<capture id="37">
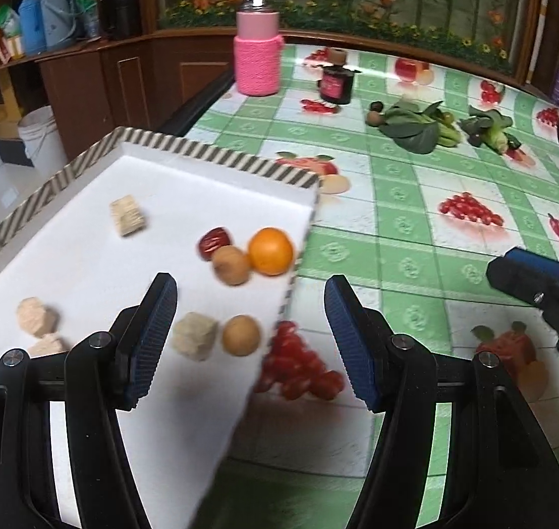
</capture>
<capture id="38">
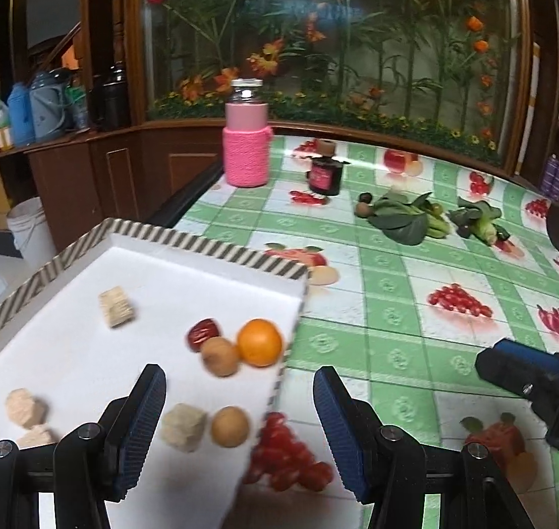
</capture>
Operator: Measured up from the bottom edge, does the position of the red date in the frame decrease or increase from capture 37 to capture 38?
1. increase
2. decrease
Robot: 2. decrease
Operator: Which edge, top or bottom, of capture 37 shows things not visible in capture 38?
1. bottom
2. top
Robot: 1. bottom
